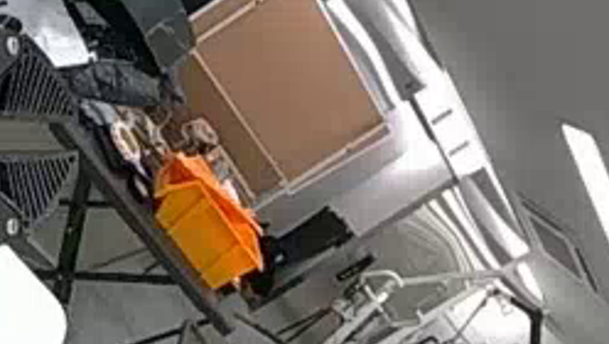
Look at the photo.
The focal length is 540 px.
the point at (475, 109) z-depth (feet) ... 16.4
camera-to-point at (480, 133) distance (feet) ... 17.1
the point at (524, 202) depth estimate (feet) ... 17.5
the point at (524, 202) ↔ the point at (475, 109) distance (feet) ... 3.5
